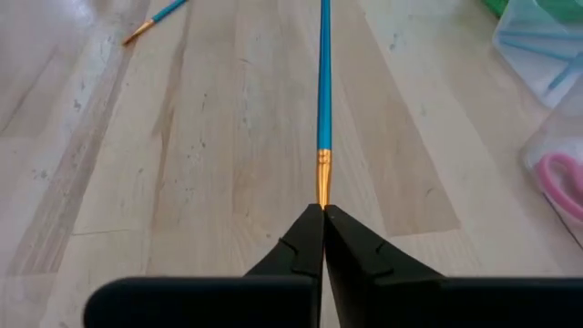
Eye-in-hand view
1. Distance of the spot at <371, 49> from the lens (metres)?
Roughly 0.284 metres from the viewpoint.
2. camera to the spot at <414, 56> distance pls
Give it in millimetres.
It's 279 millimetres away.
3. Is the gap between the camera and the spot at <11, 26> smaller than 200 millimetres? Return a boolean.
false
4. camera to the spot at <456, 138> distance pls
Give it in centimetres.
22.0 centimetres from the camera.
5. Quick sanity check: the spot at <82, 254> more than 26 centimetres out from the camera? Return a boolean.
false
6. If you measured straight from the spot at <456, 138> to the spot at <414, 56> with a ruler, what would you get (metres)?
About 0.102 metres apart.
